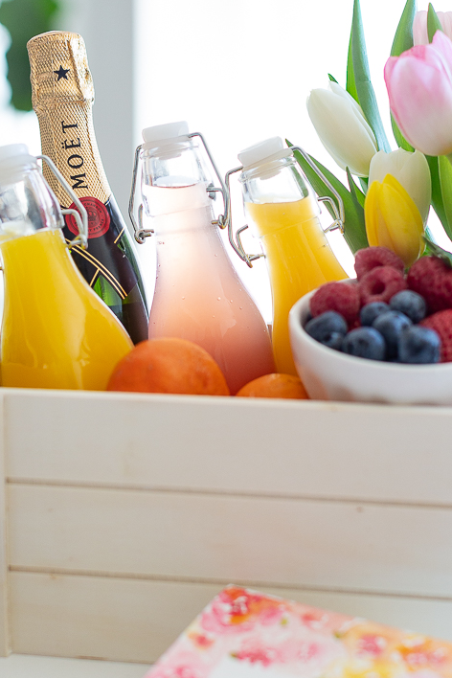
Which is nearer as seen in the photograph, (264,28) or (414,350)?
(414,350)

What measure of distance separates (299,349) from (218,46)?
1.31m

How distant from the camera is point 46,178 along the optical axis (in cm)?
68

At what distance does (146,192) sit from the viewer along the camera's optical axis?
0.61 metres

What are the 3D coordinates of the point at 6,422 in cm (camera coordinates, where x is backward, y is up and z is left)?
(-47, -5, 13)

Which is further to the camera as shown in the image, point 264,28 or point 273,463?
point 264,28

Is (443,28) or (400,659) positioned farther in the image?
(443,28)

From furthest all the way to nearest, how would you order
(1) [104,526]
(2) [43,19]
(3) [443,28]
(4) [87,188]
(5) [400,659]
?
1. (2) [43,19]
2. (4) [87,188]
3. (3) [443,28]
4. (1) [104,526]
5. (5) [400,659]

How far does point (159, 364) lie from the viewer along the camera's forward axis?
491mm

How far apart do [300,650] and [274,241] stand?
0.97ft

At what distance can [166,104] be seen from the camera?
5.39ft

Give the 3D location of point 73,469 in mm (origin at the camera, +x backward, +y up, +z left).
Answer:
(-474, -75, 87)

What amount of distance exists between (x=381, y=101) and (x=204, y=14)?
0.40m

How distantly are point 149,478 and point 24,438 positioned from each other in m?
0.08

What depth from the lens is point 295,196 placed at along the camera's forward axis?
0.60m

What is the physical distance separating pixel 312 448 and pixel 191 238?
24 centimetres

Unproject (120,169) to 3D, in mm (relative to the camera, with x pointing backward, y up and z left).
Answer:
(-1719, 359, 225)

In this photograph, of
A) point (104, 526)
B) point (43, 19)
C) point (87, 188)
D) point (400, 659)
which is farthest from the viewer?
point (43, 19)

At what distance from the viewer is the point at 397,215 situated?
0.55 metres

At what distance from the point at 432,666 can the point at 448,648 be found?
1cm

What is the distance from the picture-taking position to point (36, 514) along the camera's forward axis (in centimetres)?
48

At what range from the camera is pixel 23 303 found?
55cm

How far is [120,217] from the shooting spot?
0.77m
